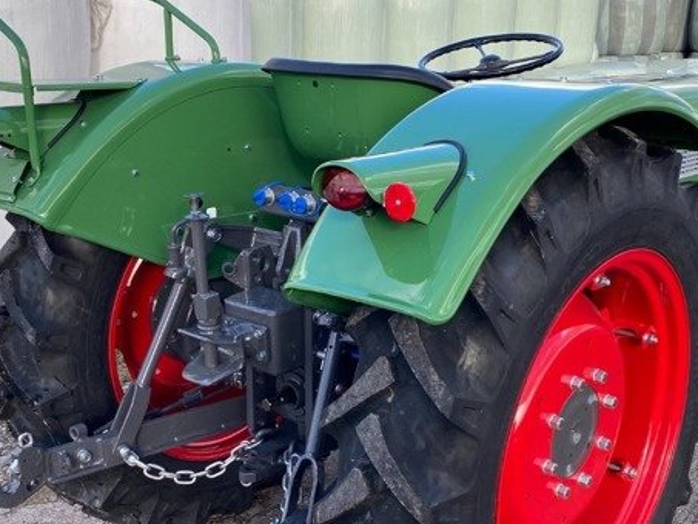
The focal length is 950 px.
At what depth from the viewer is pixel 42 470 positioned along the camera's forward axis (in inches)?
88.1

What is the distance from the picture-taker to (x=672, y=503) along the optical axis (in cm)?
230

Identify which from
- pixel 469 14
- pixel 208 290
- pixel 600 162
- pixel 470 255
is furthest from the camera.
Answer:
pixel 469 14

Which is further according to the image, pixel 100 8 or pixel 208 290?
pixel 100 8

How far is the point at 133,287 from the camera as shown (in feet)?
8.63

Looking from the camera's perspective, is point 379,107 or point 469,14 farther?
point 469,14

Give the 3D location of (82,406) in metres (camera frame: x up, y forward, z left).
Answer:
(-0.37, 2.42, 0.68)

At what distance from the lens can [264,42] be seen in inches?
227

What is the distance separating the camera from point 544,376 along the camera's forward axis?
1.98 metres

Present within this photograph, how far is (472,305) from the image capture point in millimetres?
1659

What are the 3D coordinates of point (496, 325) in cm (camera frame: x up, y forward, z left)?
(-11, 163, -26)

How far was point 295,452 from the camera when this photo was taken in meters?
2.28

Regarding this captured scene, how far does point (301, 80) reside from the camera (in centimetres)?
216

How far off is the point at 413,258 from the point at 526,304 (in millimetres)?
233

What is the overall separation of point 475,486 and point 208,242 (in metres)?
1.01

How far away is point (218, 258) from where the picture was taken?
97.5 inches

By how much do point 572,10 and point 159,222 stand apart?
7008 mm

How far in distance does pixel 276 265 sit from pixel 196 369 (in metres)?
0.33

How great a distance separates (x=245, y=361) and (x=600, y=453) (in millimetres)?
893

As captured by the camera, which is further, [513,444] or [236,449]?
[236,449]

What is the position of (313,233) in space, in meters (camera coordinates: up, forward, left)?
(0.05, 1.72, 0.06)

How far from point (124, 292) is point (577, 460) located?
1.24 meters

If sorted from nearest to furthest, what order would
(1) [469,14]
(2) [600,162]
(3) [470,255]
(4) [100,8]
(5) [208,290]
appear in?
(3) [470,255], (2) [600,162], (5) [208,290], (4) [100,8], (1) [469,14]
